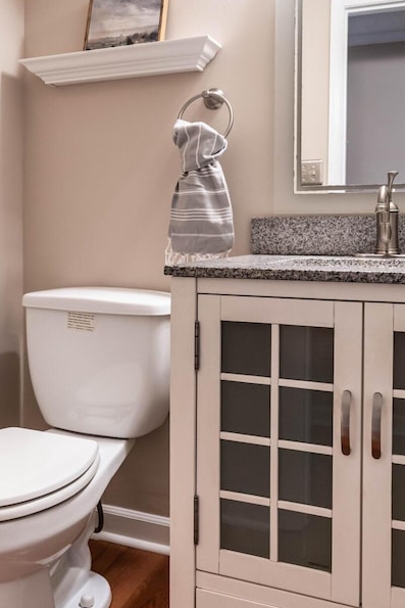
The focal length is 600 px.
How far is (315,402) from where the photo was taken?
3.67 ft

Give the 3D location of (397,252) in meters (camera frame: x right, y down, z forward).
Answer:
(0.47, -0.13, 1.46)

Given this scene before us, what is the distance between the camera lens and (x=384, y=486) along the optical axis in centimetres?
108

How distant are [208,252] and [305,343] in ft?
1.81

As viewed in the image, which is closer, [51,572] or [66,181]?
[51,572]

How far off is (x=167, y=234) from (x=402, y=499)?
0.96 m

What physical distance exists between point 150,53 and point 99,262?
2.13 feet

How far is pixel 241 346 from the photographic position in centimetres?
116

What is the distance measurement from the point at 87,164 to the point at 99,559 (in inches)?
46.6

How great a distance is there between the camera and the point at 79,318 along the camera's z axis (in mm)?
1623

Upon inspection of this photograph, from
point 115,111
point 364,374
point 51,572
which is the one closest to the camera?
point 364,374

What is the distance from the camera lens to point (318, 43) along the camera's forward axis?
1.53m

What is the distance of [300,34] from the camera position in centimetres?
155

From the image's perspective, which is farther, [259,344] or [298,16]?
[298,16]

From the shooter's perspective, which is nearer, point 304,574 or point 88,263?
point 304,574

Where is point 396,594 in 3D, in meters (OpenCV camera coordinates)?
(0.33, 0.49, 1.10)

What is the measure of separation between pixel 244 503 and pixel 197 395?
0.21m

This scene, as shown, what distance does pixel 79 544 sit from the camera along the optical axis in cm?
168

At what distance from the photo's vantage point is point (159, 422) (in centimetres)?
169

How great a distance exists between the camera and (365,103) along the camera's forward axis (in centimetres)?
150

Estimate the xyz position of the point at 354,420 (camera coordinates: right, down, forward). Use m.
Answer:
(0.27, 0.20, 1.08)

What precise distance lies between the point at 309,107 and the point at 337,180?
0.21 metres

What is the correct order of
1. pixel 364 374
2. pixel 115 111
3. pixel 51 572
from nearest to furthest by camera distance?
pixel 364 374 < pixel 51 572 < pixel 115 111
